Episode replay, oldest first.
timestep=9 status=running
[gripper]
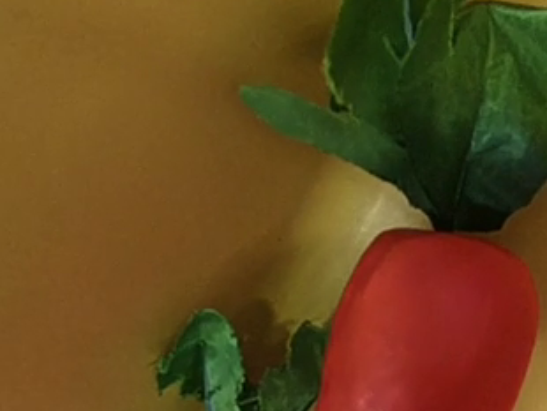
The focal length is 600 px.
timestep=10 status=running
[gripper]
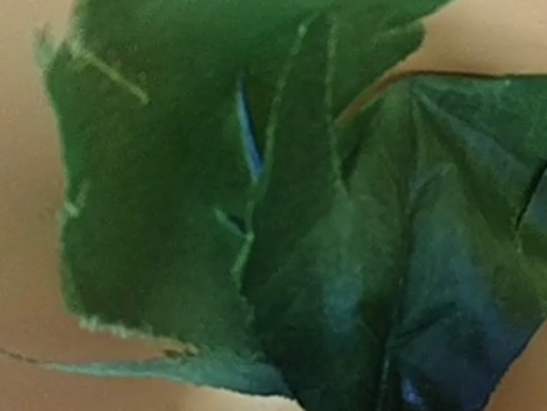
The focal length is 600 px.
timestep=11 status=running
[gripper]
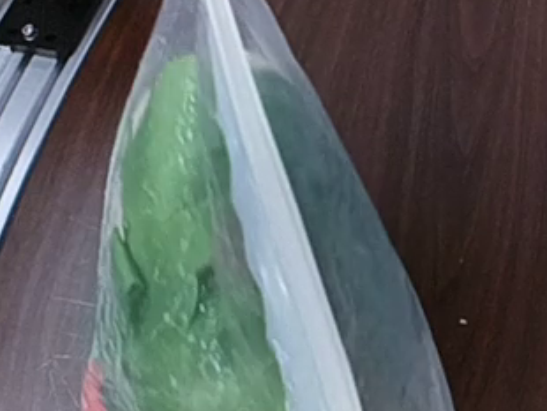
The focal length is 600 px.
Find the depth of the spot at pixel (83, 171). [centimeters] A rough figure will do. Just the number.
37
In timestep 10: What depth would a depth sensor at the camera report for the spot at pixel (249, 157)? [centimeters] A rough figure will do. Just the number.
7
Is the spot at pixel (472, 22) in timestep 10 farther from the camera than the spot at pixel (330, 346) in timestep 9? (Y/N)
N.
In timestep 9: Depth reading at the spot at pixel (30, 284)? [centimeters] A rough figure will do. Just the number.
9
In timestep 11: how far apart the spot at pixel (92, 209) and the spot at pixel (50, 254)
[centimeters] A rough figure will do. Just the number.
4
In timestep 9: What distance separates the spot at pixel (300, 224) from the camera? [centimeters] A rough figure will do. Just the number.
16
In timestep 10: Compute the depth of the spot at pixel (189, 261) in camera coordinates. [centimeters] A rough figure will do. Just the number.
7
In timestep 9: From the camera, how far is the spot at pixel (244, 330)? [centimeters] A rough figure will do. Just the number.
16
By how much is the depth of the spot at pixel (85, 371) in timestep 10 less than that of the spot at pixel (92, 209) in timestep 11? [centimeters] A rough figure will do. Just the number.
28
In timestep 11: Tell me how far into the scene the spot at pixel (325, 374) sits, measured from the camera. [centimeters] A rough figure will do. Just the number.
10
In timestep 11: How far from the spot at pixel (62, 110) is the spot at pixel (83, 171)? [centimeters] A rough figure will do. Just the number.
5
